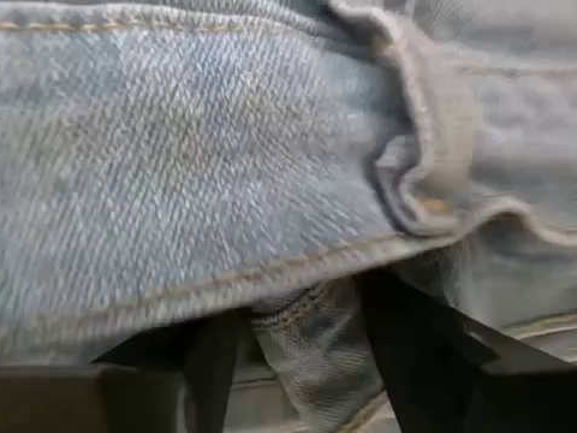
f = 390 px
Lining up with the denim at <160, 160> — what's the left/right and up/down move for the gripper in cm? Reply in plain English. The sideways and vertical offset from the gripper's axis to the denim at <160, 160> is 2.9 cm to the left and 4.1 cm up.
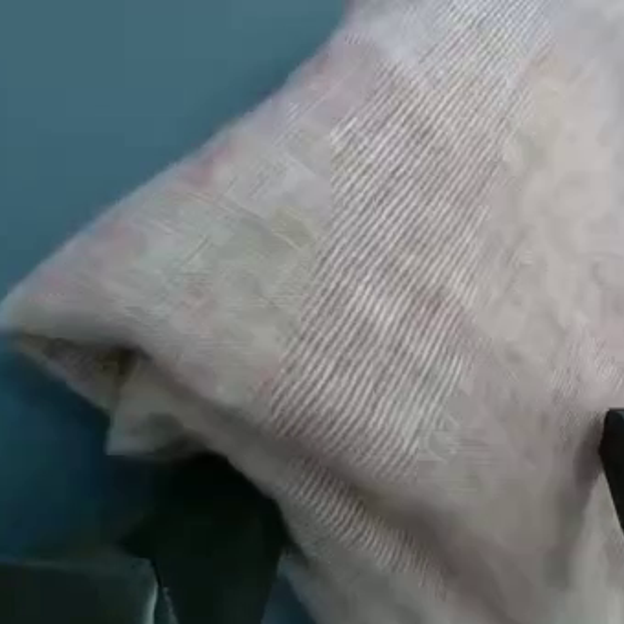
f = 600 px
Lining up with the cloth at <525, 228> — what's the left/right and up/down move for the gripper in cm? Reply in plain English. The sideways and vertical offset from the gripper's axis to the cloth is 1.4 cm to the right and 3.7 cm up.
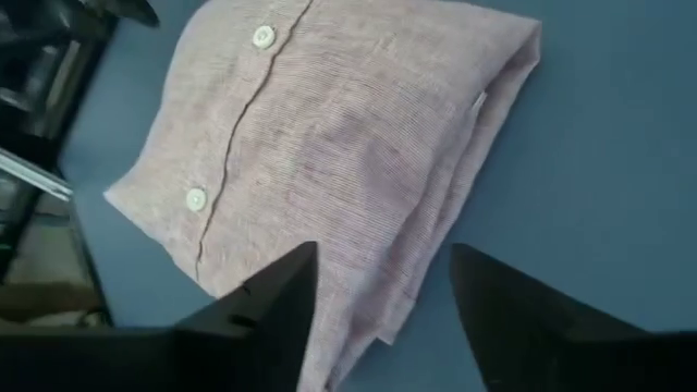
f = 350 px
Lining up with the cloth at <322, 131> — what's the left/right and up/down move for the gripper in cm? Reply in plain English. The sideways and vertical offset from the gripper's axis to the cloth is 2.3 cm to the left and 2.6 cm up.
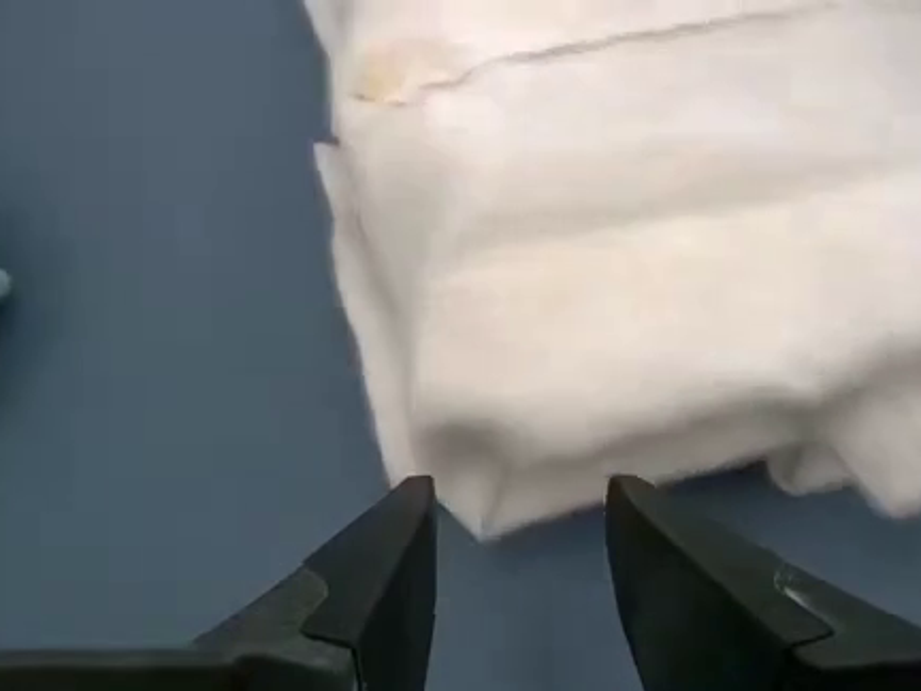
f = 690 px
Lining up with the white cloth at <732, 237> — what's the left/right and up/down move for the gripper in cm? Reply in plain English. The sideways and vertical offset from the gripper's axis to the white cloth is 4.6 cm to the right and 3.7 cm up.
